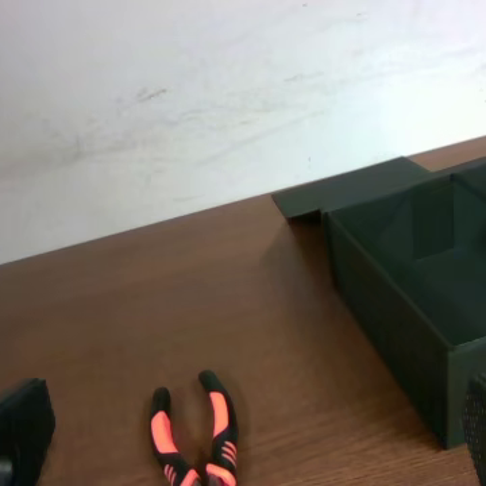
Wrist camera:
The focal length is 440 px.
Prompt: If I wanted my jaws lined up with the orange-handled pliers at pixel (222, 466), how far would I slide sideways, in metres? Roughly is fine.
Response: left by 0.02 m

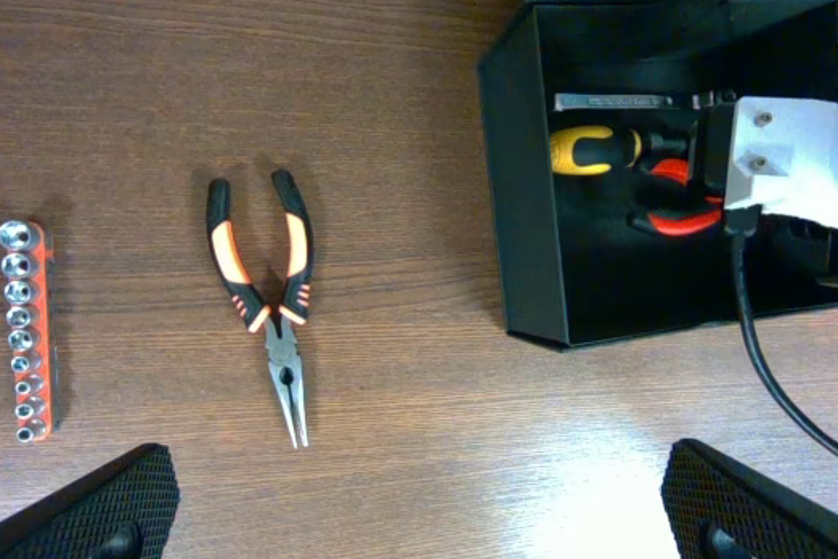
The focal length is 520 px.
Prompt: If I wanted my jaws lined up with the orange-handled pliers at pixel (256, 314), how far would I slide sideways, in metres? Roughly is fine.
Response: left by 0.10 m

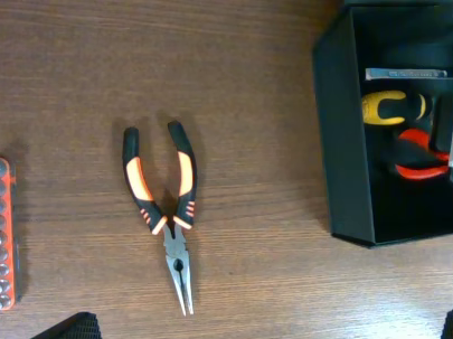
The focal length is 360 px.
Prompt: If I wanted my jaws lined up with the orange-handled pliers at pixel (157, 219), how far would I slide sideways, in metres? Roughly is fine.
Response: left by 0.10 m

